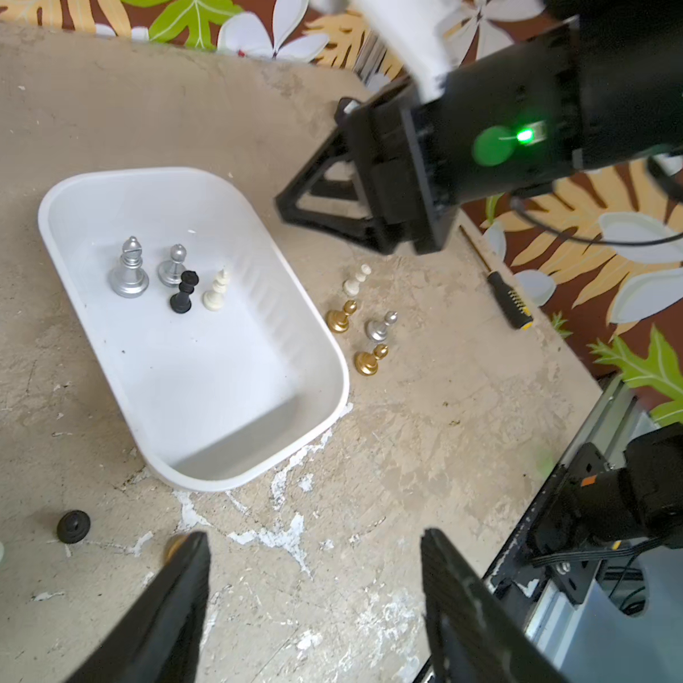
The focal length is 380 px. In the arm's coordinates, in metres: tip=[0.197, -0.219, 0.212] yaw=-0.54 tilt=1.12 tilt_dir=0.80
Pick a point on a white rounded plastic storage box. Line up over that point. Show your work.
White rounded plastic storage box: pixel (216, 378)
Going straight down, the gripper lands at: (182, 592)
Error right in the image ≈ -0.001 m
Error up in the image ≈ 0.144 m
Image right, in the arm's axes = (cos(yaw), sin(yaw)) = (cos(-0.54), sin(-0.54)) = (0.858, -0.514)
Image up, in the arm's axes = (-sin(yaw), cos(yaw)) = (0.514, 0.858)
Move = error right × image right + error up × image up = -0.001 × (0.858, -0.514) + 0.144 × (0.514, 0.858) = (0.073, 0.124) m
New position = tip + move = (0.197, -0.219) + (0.073, 0.124) = (0.270, -0.095) m
Length of the move = √(0.073² + 0.124²) = 0.144 m
Lined up already (within 0.02 m)? 0.144 ≥ 0.02, so no
